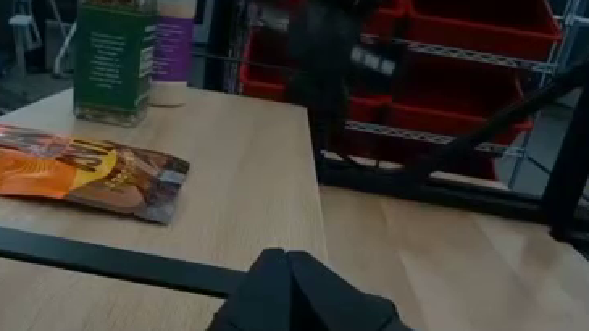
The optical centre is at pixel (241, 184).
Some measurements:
I'm trying to figure out where the packet is compared to the tips of the gripper fingers. Can you give me x, y, z in m? The axes follow the camera: x right, y down, z forward.
Answer: (-0.068, -0.022, 0.136)
